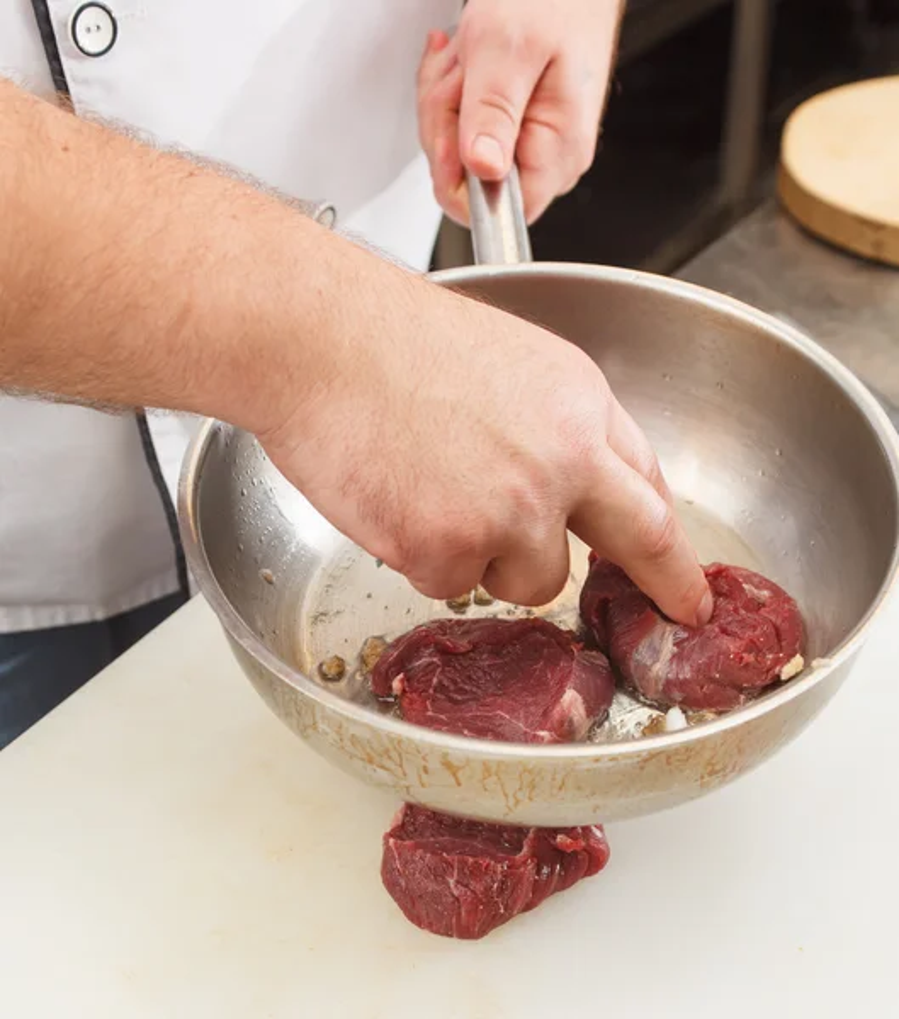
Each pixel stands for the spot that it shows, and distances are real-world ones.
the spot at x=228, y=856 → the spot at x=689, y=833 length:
17.9 cm
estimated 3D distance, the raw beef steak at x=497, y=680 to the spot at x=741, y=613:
9.9 cm
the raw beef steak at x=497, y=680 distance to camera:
69.6 cm
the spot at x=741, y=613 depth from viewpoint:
70.6 cm
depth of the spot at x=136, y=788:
72.7 cm
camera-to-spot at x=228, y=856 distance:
70.3 cm
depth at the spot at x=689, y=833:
71.1 cm
